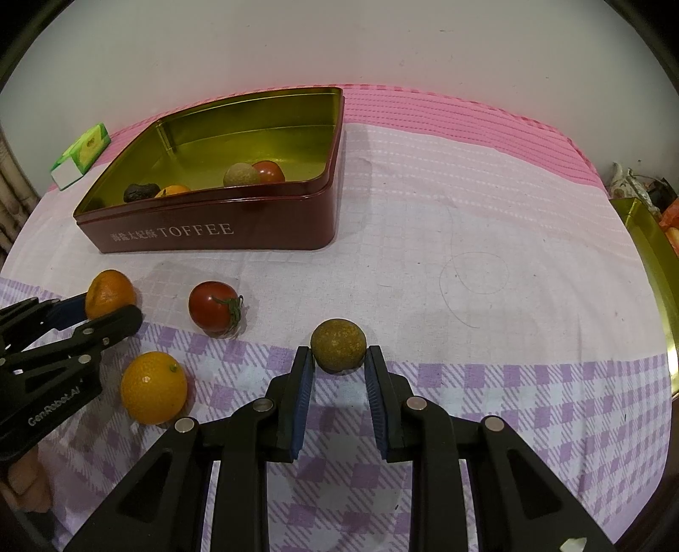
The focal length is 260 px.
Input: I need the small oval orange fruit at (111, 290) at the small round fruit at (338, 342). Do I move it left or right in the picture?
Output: right
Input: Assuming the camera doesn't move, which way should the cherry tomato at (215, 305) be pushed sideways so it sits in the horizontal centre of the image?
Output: right
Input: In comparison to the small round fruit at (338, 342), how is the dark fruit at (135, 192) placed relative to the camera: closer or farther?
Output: farther
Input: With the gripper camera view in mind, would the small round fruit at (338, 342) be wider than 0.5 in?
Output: yep
